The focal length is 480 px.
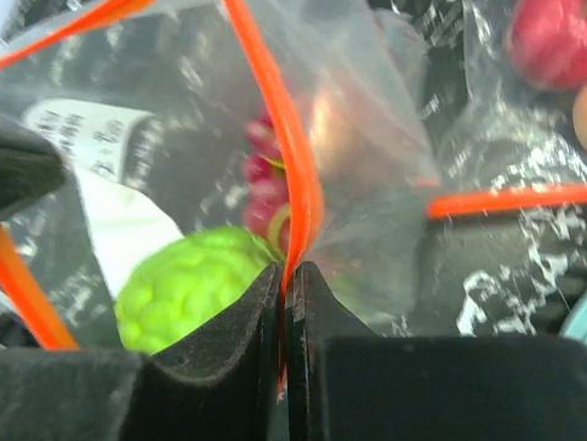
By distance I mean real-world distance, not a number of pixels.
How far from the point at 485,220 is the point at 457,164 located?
0.048 meters

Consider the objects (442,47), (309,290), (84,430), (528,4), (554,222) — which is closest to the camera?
(84,430)

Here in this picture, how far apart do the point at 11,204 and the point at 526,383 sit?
0.174 meters

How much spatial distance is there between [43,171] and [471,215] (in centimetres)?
29.3

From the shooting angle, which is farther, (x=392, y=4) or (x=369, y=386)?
(x=392, y=4)

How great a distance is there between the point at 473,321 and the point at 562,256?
78mm

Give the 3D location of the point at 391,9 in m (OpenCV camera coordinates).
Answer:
(0.083, -0.178, 0.396)

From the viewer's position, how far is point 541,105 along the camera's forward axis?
1.143ft

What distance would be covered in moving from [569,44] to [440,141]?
0.368 feet

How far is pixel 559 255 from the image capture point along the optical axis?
0.334m

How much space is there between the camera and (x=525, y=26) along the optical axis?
0.299 meters

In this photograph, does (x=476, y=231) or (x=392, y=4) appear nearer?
(x=476, y=231)

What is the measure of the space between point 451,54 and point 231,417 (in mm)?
375

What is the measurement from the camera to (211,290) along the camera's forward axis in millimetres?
125

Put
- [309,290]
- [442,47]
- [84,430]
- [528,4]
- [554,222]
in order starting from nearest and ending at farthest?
[84,430]
[309,290]
[528,4]
[554,222]
[442,47]

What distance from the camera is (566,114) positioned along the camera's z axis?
0.342 metres

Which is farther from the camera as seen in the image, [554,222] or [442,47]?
[442,47]

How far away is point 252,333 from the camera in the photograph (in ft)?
0.290

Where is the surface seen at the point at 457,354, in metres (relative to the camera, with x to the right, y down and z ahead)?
(0.012, 0.009, 0.033)

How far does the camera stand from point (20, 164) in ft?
0.517

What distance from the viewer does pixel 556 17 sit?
28.4 centimetres

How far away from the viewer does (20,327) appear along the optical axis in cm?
48.0

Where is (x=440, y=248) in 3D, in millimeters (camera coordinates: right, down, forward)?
(113, 21, 362)
